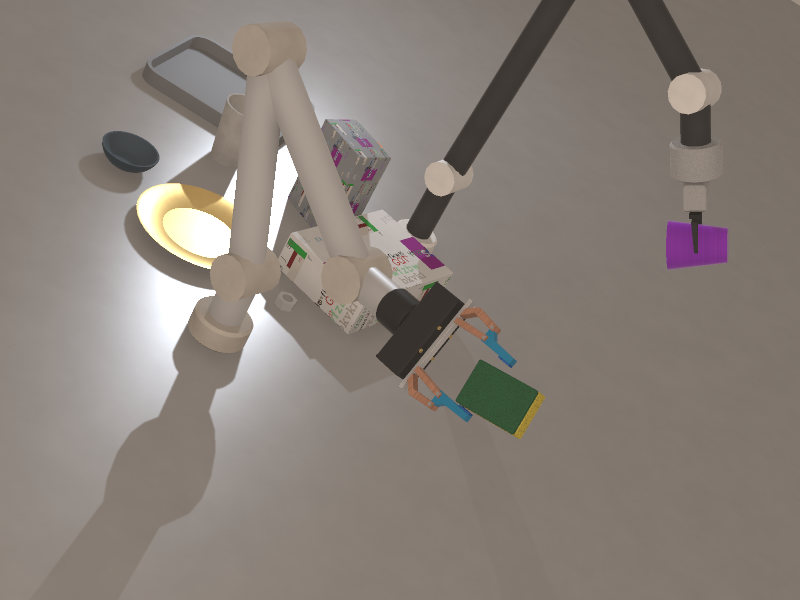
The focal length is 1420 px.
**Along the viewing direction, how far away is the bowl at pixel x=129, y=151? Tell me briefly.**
Close to 2.08 meters.

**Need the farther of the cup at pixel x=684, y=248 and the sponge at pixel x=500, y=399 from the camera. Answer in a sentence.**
The more distant is the cup.

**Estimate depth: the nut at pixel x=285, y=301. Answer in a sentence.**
The nut at pixel x=285, y=301 sits about 1.95 meters away.

